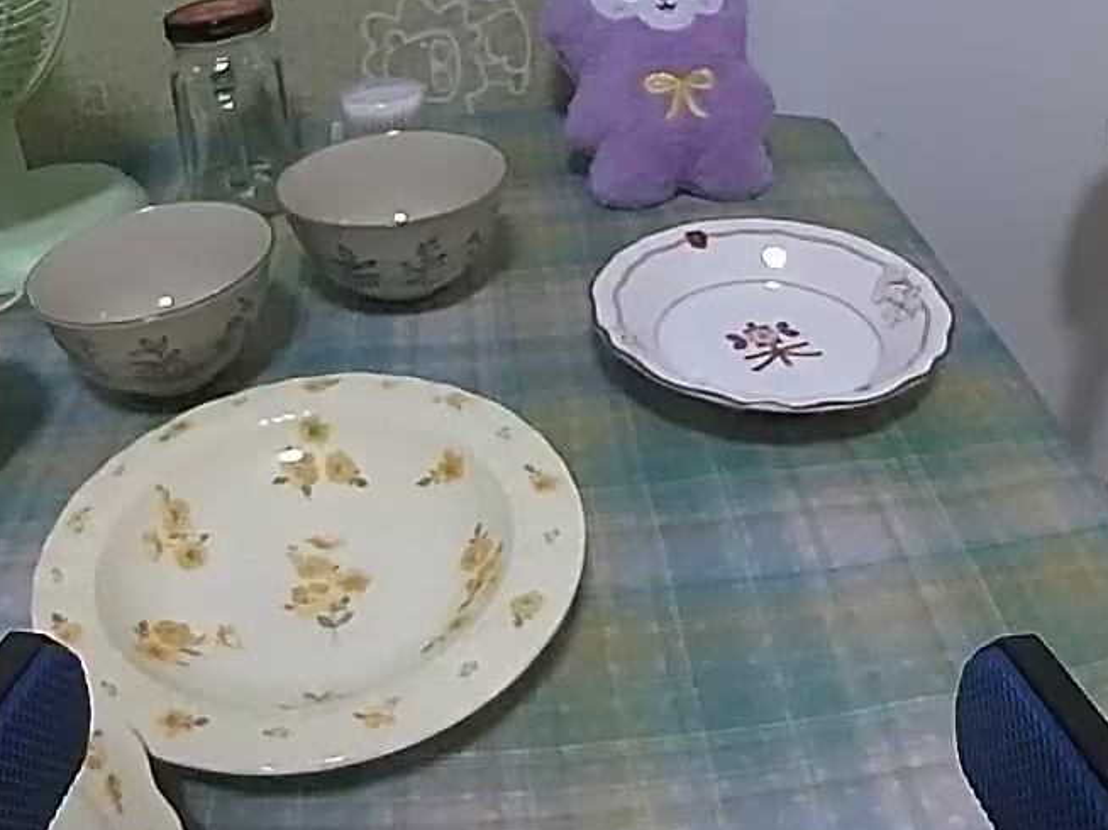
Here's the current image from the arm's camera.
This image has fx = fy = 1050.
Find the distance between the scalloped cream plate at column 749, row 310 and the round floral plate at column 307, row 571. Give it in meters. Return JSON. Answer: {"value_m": 0.265}
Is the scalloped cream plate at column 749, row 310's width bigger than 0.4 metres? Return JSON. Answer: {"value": false}
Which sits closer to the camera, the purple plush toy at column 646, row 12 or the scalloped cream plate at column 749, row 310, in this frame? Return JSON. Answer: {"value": "scalloped cream plate"}
